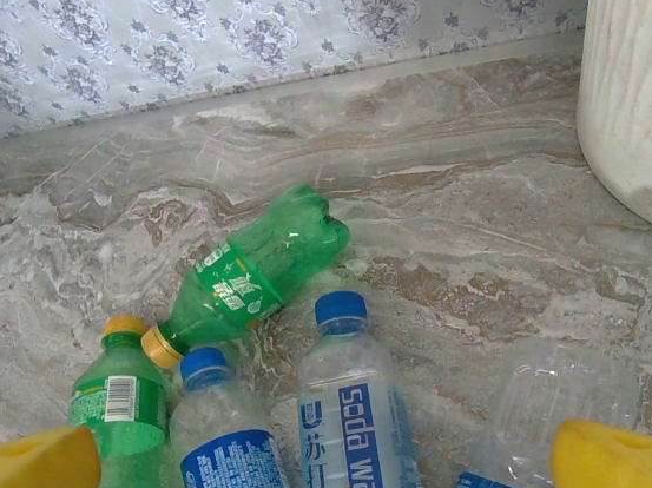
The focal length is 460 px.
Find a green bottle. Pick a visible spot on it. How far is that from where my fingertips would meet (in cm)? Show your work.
Where the fingertips would meet: at (326, 447), depth ≈ 9.3 cm
Green bottle: at (268, 259), depth ≈ 29.9 cm
Ahead = object depth - fingertip depth = 29.9 - 9.3 = 20.6 cm
Right of the fingertips ≈ -3.5 cm
Down from the fingertips ≈ -4.4 cm
Total distance = √(ahead² + right² + down²) = √(20.6² + (-3.5)² + (-4.4)²) = 21.4 cm
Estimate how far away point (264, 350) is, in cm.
33.1
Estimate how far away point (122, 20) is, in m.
0.440
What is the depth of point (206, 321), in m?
0.302
